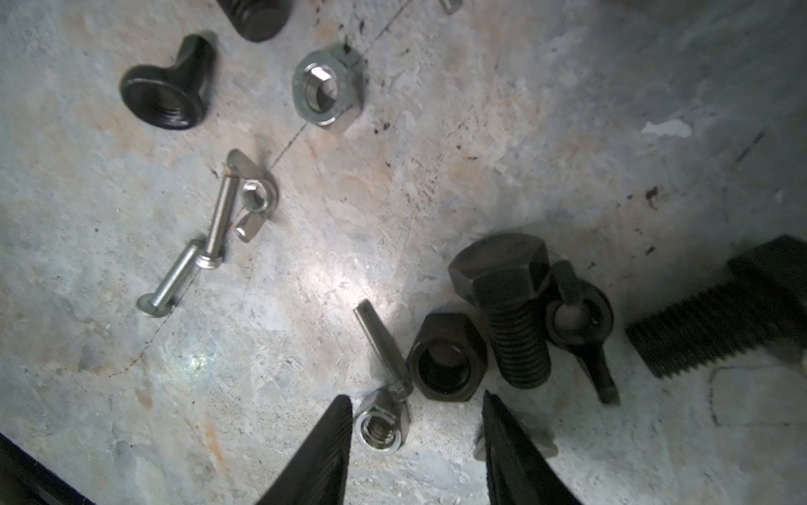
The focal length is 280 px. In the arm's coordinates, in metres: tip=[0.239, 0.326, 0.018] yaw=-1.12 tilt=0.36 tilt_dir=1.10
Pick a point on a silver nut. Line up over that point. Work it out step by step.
Silver nut: at (381, 431)
Where the gripper would land: (415, 390)
Gap right in the picture: about -0.012 m
Gap up in the picture: about -0.015 m
Picture right, in the arm's axes = (cos(yaw), sin(yaw)) = (cos(-1.12), sin(-1.12)) = (0.436, -0.900)
Picture up, in the arm's axes = (-sin(yaw), cos(yaw)) = (0.900, 0.436)
Move = gap right * picture right + gap up * picture up = -0.012 * (0.436, -0.900) + (-0.015) * (0.900, 0.436) = (-0.019, 0.004) m
New position = tip + move = (0.239, 0.326) + (-0.019, 0.004) = (0.220, 0.330) m
Length of the move = sqrt((-0.019)^2 + 0.004^2) = 0.019 m
Already lined up (within 0.02 m)? 0.019 < 0.02, so yes
